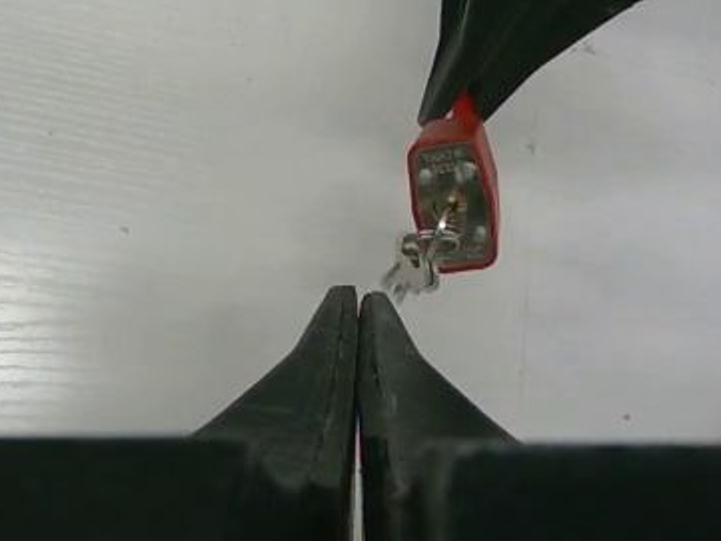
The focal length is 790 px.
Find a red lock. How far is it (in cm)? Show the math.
Location: (450, 156)
Edges: (446, 118), (462, 269)
Apparent span = √((462 - 446)² + (269 - 118)²) = 152 px
Actual span ≈ 3.9 cm
Depth = focal length × actual span / apparent span = 790 × 3.9 / 152 = 20.3 cm
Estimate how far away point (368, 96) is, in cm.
33.3
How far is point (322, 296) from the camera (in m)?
0.314
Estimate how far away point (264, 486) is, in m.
0.041
